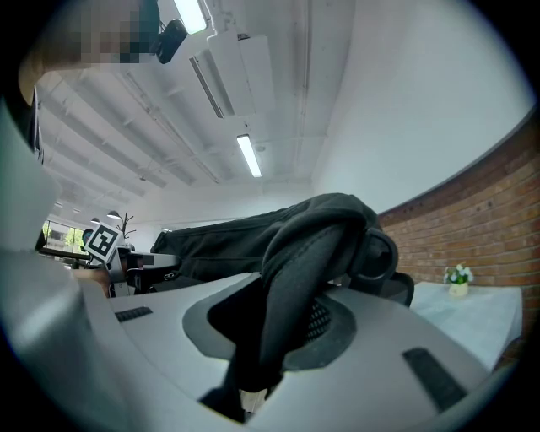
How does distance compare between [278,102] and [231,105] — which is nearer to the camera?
[231,105]

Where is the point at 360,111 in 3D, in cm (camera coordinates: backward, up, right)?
(-95.3, 105.7, 91.6)

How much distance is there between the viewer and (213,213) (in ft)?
11.388

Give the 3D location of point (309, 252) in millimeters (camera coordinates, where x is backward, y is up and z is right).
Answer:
(-77, -25, 23)

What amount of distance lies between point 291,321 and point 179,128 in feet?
9.525

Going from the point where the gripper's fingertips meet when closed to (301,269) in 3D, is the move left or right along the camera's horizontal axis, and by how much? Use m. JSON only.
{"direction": "right", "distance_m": 0.025}

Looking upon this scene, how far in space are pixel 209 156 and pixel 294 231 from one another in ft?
10.629

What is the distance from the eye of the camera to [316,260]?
74 millimetres

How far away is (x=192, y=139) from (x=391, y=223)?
3.393 metres

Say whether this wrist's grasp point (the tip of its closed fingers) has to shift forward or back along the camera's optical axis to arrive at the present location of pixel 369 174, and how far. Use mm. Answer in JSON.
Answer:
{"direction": "forward", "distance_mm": 986}

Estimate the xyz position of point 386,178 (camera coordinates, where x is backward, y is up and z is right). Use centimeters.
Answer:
(-88.3, 30.9, 100.0)

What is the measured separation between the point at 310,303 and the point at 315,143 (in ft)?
8.653

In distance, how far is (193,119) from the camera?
5.666 feet

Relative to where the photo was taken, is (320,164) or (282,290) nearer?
(282,290)

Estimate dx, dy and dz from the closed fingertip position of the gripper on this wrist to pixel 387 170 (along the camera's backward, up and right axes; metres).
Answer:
(-0.736, 0.427, 0.996)

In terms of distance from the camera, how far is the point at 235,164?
297.9 cm

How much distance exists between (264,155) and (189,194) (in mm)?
2856

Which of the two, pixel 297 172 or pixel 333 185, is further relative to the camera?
pixel 297 172

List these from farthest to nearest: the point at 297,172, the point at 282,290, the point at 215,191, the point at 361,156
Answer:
the point at 215,191
the point at 297,172
the point at 361,156
the point at 282,290

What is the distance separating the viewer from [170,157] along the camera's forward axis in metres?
2.513

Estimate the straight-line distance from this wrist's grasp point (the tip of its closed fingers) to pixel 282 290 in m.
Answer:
0.035

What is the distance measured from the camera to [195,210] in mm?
3573

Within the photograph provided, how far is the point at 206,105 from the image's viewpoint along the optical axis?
59.79 inches

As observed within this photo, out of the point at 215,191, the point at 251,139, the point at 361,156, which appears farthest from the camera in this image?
the point at 215,191

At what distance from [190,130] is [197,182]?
2.018 m

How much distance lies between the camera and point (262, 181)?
3.555 meters

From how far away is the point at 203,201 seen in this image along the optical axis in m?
3.605
